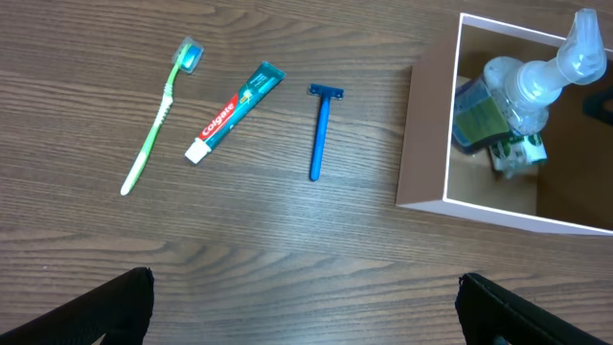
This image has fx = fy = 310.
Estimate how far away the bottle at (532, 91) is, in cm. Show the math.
True size ≈ 6.5 cm
Edges: (514, 59), (547, 118)
Size in the image = √((547 − 514)² + (118 − 59)²) = 68 px
Distance = focal length × true size ÷ size in the image = 310 × 6.5 ÷ 68 = 29.6 cm
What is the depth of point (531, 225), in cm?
32.1
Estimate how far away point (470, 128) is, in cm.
34.1
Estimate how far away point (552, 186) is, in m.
0.37
